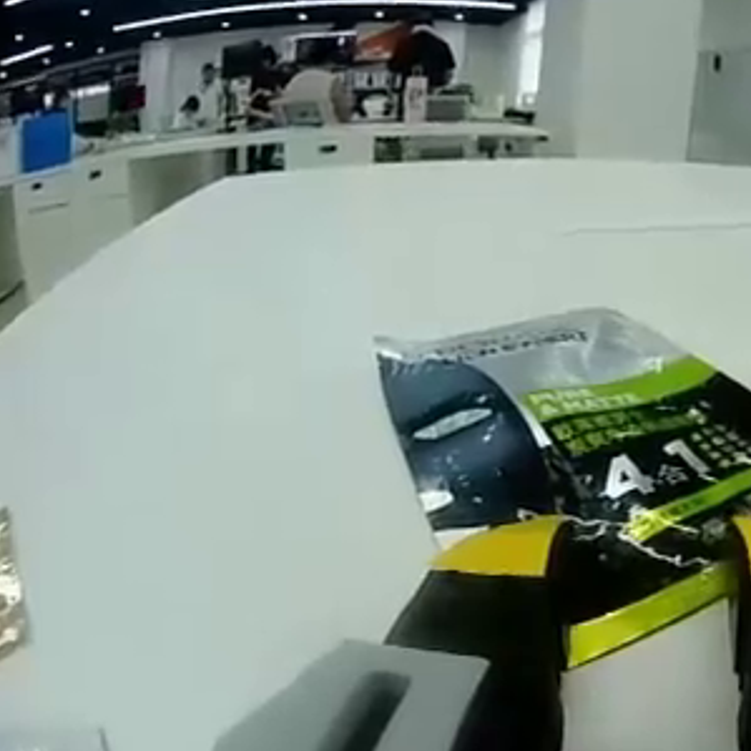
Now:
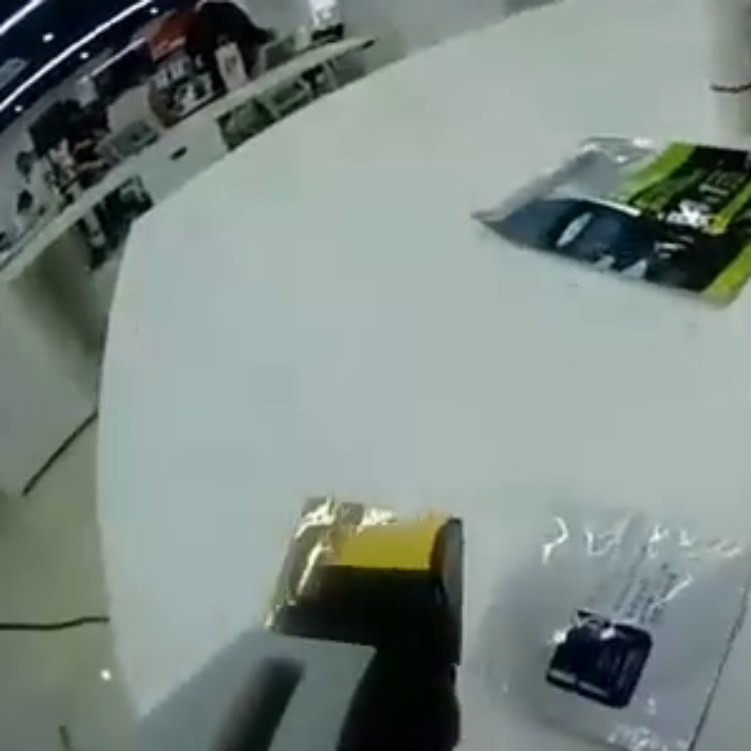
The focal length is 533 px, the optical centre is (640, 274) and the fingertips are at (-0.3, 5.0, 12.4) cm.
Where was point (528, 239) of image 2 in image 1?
[398, 409]
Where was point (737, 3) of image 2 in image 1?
out of view
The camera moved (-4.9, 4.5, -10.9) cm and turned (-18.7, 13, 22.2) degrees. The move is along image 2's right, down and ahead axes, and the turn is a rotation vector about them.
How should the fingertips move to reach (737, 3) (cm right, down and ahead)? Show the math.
Match in image 1: out of view, so can't triangulate
Estimated depth ≈ 27.6 cm
Right of the camera ≈ 5.6 cm
Down from the camera ≈ -15.6 cm
Offset = (right, down, depth) - fingertips = (5.6, -15.6, 27.6) - (-0.3, 5.0, 12.4) = (5.9, -20.6, 15.2) cm
Between the fingers? no
